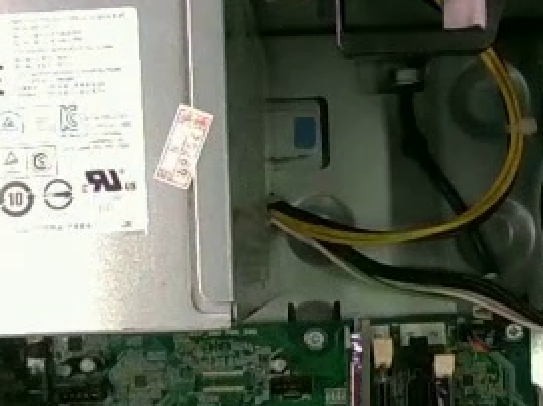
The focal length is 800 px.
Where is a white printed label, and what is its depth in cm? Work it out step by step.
Position in the image: (177, 167)
Edge pixels: (171, 183), (196, 108)
Size in pixels = sqrt((196 - 171)^2 + (183 - 108)^2) = 79 px
Real size ≈ 1.5 cm
Distance from the camera = focal length * real size / size in pixels = 800 * 1.5 / 79 = 15.2 cm
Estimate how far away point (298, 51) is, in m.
0.302
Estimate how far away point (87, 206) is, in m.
0.151
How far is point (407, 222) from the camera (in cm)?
30.1
